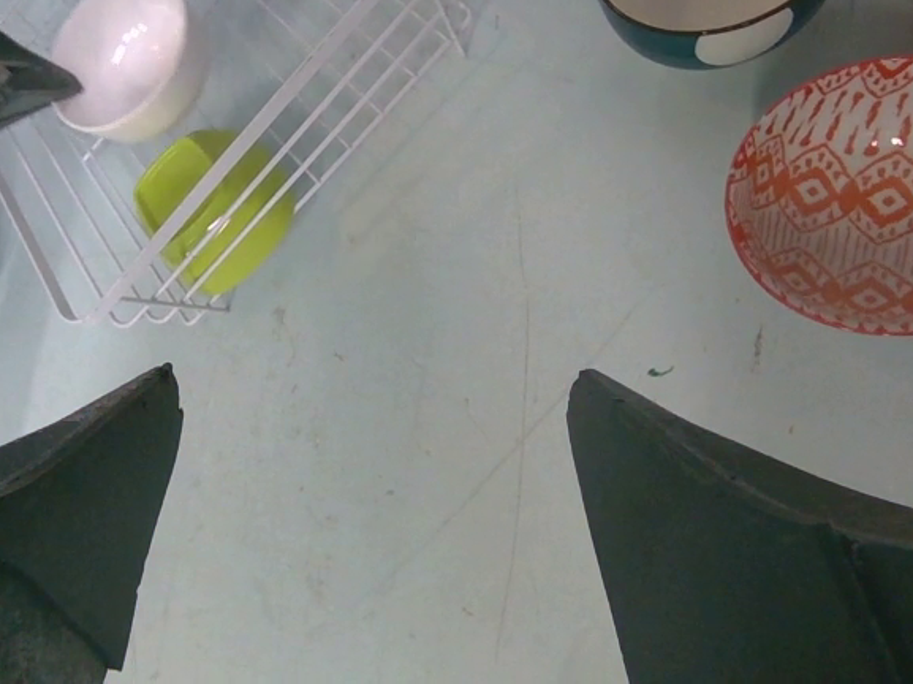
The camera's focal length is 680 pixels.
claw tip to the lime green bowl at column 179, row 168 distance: 32.5 centimeters.
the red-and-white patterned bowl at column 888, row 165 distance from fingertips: 29.0 centimeters.
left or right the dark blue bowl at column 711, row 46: Right.
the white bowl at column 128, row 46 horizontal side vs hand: Left.
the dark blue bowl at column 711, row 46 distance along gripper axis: 21.1 centimeters.
